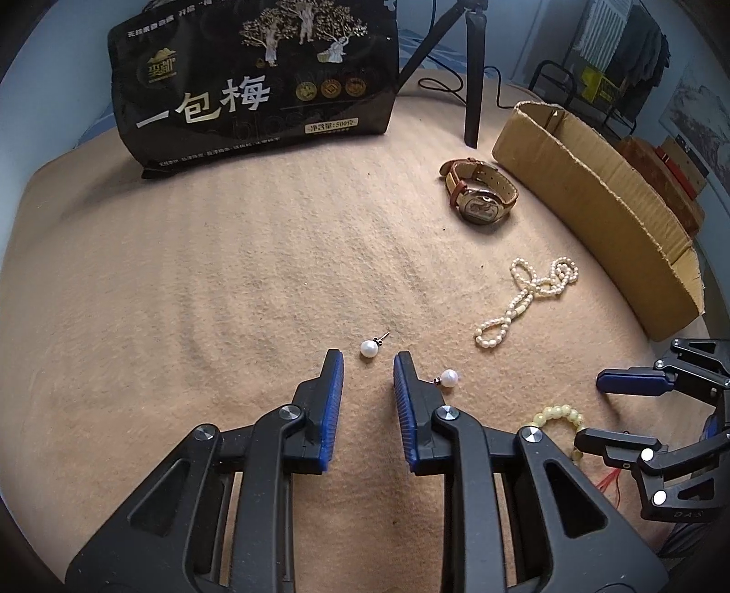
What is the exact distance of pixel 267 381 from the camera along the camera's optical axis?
12.0 cm

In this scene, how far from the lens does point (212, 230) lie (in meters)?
0.159

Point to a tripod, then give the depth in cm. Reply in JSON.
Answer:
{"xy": [472, 77], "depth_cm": 21.3}

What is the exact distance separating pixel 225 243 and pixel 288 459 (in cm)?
13.4

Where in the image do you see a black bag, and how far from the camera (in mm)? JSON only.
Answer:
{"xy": [256, 82], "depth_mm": 160}

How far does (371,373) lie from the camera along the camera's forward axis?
0.128 metres

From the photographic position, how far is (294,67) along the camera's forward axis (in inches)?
6.35

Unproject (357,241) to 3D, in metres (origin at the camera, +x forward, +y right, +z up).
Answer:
(0.166, -0.005, 0.027)

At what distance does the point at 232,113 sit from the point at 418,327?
203mm

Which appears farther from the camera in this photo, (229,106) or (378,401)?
(229,106)

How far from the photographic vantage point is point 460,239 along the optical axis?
17.7 centimetres

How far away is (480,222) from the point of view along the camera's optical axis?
0.619 feet

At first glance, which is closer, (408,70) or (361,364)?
(361,364)

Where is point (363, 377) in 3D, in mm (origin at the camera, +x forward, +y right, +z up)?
(127, -1, -42)

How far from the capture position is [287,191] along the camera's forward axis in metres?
0.182

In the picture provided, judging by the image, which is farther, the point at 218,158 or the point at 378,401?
the point at 218,158

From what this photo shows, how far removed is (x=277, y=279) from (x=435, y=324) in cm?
8.8

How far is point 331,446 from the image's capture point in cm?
7.7

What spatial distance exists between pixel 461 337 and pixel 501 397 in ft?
0.131
